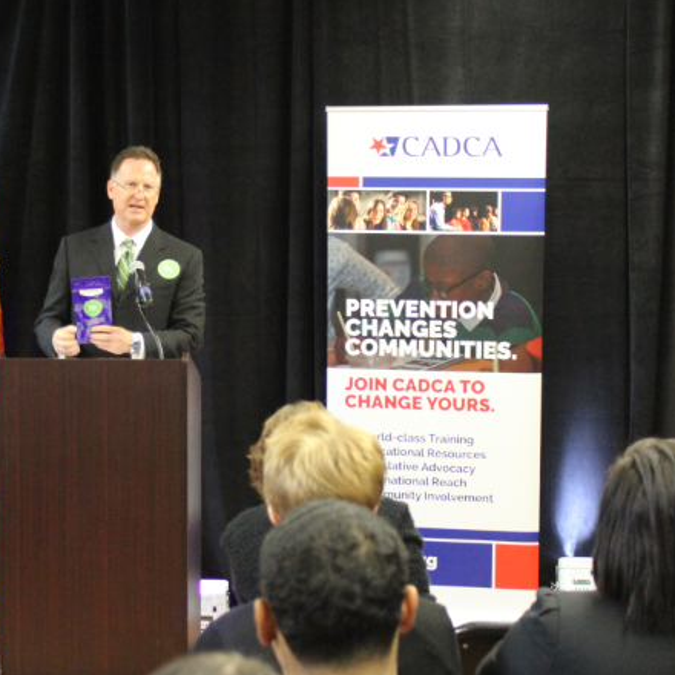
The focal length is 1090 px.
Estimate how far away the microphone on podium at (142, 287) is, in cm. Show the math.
Edge pixels: (138, 259), (145, 307)
Physical size ≈ 16.0 cm
Size in pixels = √((145 - 138)² + (307 - 259)²) = 49 px
Distance = focal length · physical size / size in pixels = 1090 · 16.0 / 49 = 355.9 cm
